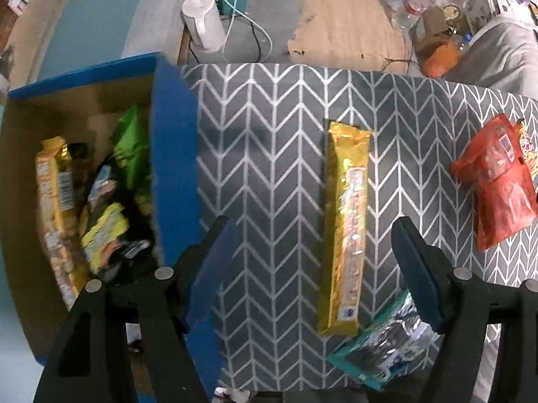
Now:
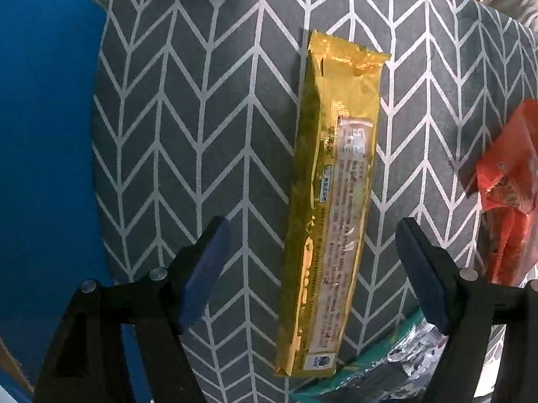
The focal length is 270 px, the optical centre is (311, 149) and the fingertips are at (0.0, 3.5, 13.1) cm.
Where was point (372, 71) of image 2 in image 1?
[364, 140]
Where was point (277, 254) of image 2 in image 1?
[318, 246]
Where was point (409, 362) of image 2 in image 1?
[409, 323]
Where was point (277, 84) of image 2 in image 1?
[313, 151]
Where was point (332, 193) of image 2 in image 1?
[347, 204]
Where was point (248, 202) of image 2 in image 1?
[301, 216]
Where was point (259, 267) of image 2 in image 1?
[307, 255]
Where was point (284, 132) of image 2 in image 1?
[319, 176]
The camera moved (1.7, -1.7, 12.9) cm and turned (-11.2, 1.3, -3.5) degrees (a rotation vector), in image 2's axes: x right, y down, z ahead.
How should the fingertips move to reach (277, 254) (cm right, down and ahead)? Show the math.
Same point in image 1: (318, 246)
Lens distortion: small
Corrected for the turn = (318, 246) rotated by (11.2, -1.3, 3.5) degrees = (308, 190)
Parallax in y = 190 - 254 = -64 px
Pixels from centre = 190 - 149 = 41 px
Depth = (focal length × move down - pixels from centre × move ahead) / parallax = (270 × (-1.7) - 41 × 12.9) / (-64) = (-459 - 528.9) / (-64) = -987.9 / (-64) = 15.4 cm
Right of the camera ≈ -2.1 cm
Down from the camera ≈ 6.4 cm
Offset = (right, down, depth) - fingertips = (-2.1, 6.4, 15.4) - (0.0, 3.5, 13.1) = (-2.1, 2.9, 2.3) cm
Between the fingers? no
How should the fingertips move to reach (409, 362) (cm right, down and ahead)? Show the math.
Same point in image 1: (409, 323)
Lens distortion: too large to triangulate
Depth ≈ 15.4 cm
Right of the camera ≈ 7.9 cm
Down from the camera ≈ 17.0 cm
Offset = (right, down, depth) - fingertips = (7.9, 17.0, 15.4) - (0.0, 3.5, 13.1) = (7.9, 13.5, 2.3) cm
Between the fingers? no
